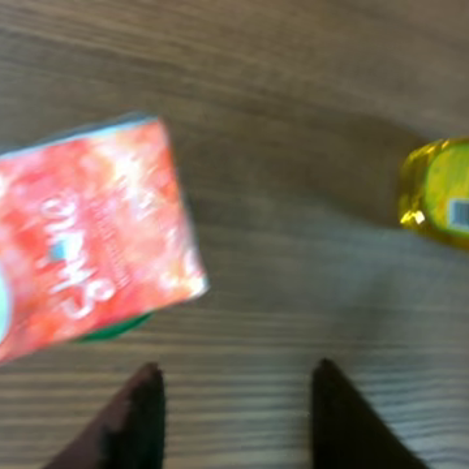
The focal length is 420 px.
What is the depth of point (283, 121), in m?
0.239
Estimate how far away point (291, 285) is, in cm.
25.8
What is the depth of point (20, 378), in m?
0.217
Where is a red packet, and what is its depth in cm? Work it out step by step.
Pixel: (30, 240)
Endpoints: (7, 154), (59, 342)
Span in pixels = sqrt((59 - 7)^2 + (342 - 154)^2) = 195 px
Physical span ≈ 4.9 cm
Depth = focal length * physical span / span in pixels = 420 * 4.9 / 195 = 10.6 cm
